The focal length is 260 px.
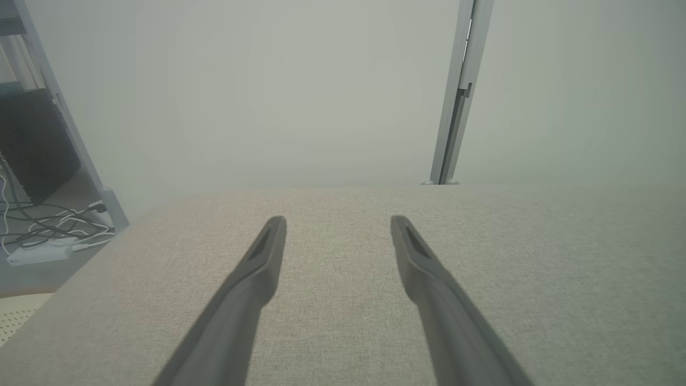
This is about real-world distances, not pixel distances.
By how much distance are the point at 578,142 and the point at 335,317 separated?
0.87 m

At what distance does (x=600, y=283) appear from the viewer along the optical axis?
0.829 ft

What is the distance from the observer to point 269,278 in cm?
8.1

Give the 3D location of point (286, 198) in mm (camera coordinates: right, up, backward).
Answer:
(-91, 11, -419)

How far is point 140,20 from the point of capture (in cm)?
54.9

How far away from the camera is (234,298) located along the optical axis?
6.9 cm

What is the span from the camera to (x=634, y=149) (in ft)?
2.36

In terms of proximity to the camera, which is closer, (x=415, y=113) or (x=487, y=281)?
(x=487, y=281)

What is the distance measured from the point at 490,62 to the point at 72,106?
105.2 centimetres

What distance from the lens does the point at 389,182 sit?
2.513ft

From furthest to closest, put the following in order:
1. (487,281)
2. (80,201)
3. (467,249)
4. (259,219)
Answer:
1. (80,201)
2. (259,219)
3. (467,249)
4. (487,281)

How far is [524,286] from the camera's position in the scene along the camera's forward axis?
0.825ft

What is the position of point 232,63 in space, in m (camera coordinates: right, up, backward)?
(-0.258, 0.332, -0.603)

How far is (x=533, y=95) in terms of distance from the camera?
65.3cm

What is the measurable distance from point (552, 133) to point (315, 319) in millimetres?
820

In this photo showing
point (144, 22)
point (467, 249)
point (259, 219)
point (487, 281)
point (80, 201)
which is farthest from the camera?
point (80, 201)

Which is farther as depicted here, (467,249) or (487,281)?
(467,249)

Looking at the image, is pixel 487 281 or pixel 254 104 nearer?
pixel 487 281

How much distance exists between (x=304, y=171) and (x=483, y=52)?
1.759 feet

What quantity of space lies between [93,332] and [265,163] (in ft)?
1.83

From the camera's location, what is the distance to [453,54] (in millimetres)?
609

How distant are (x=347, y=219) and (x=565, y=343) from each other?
0.25 metres

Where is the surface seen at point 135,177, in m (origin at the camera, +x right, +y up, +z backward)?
(-0.600, 0.080, -0.740)
